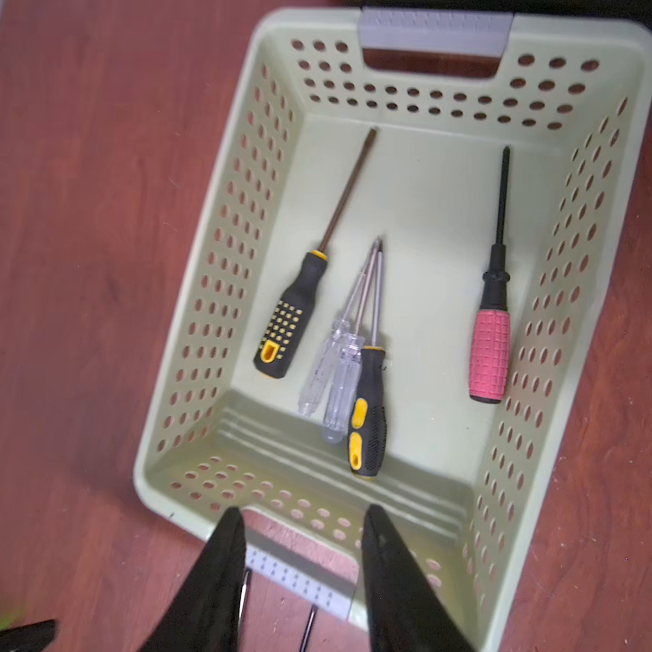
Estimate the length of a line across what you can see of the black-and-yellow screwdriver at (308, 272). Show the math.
True span ≈ 18.8 cm
Edges: (266, 374), (368, 133)
Span in the image = √((368 − 266)² + (374 − 133)²) = 262 px
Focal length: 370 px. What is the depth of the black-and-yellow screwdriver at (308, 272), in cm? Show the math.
Depth = focal length × true span / span in the image = 370 × 18.8 / 262 = 26.5 cm
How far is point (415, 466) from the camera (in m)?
0.257
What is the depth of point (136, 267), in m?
0.341
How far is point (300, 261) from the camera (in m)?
0.291
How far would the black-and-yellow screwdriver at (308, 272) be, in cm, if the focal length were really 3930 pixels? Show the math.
Depth = focal length × true span / span in the image = 3930 × 18.8 / 262 = 282.0 cm
